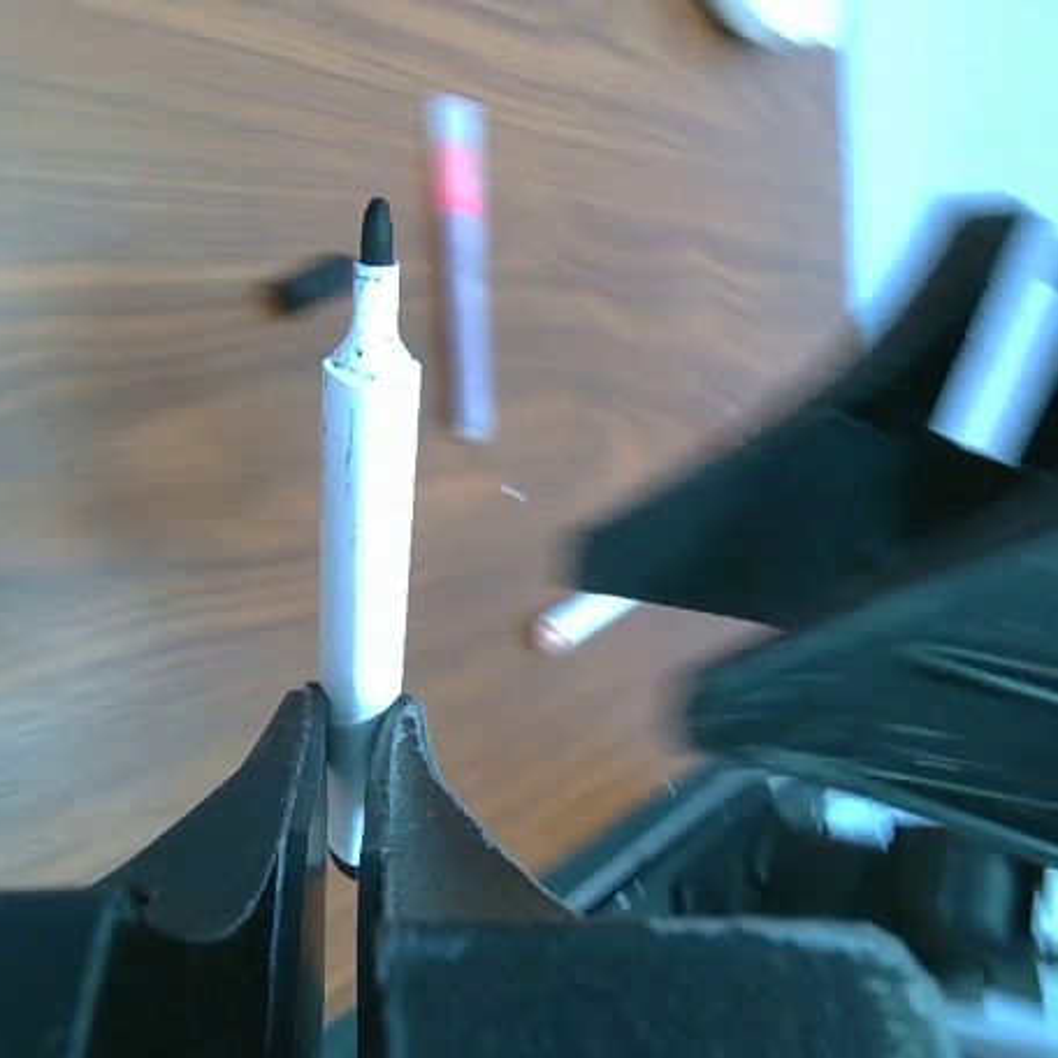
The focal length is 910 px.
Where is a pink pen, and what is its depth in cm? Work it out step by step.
Pixel: (453, 117)
Edge pixels: (454, 95), (469, 438)
Size in pixels = sqrt((469 - 454)^2 + (438 - 95)^2) = 343 px
Real size ≈ 12.4 cm
Distance = focal length * real size / size in pixels = 910 * 12.4 / 343 = 32.9 cm
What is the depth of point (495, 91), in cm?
34.6
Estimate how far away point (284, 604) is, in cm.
27.7
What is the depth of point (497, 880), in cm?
7.7
